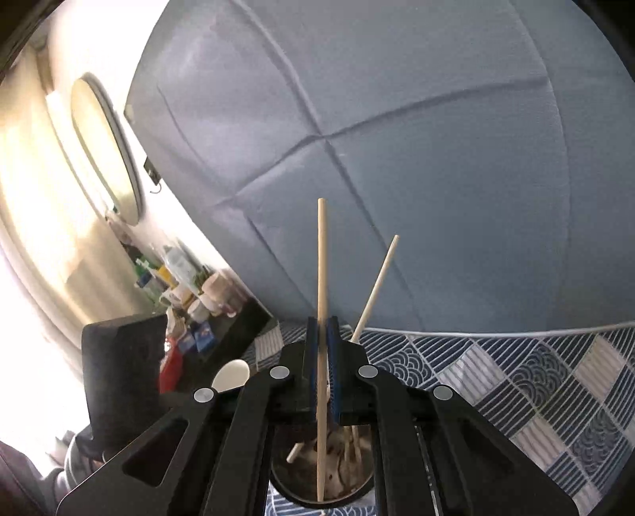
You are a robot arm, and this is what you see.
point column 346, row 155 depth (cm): 21.4
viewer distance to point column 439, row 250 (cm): 23.5
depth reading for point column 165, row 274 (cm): 70.7
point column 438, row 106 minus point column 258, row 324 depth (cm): -45.8
